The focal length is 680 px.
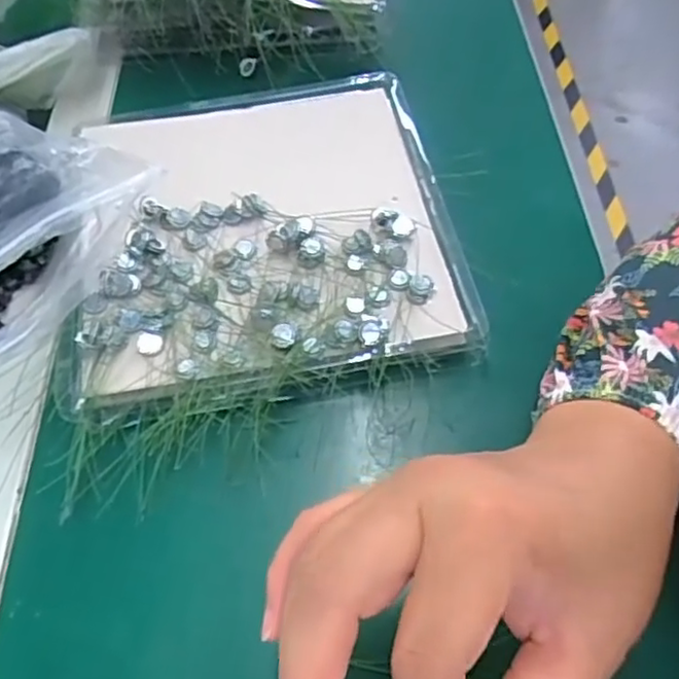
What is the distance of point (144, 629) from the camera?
287mm

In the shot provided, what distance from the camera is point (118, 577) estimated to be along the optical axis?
0.964 feet

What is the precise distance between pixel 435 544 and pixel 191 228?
25.7 centimetres

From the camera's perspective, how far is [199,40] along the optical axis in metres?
0.487

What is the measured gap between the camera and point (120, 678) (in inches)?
11.00

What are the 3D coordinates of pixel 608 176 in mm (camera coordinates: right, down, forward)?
(613, -372, 1546)

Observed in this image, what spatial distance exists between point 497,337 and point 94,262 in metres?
0.214

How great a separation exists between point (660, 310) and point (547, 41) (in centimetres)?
180.7

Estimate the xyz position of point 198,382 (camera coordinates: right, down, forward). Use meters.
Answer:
(-0.068, 0.020, 0.325)

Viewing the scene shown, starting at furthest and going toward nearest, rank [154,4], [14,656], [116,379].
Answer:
[154,4] > [116,379] > [14,656]

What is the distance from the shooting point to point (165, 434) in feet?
1.043

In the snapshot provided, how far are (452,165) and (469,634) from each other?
0.312 m

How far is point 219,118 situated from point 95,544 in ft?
0.860

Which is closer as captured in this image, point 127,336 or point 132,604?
point 132,604

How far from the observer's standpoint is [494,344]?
35.6cm

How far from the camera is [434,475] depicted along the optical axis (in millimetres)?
189

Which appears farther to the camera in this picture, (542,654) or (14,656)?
(14,656)

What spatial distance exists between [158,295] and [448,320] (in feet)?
0.487

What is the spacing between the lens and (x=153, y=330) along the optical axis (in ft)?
1.105

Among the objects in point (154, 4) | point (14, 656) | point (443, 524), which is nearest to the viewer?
point (443, 524)

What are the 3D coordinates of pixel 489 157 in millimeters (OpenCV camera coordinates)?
(97, -118, 441)

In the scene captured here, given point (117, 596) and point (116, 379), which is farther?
point (116, 379)

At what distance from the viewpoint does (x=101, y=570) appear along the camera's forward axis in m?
0.295
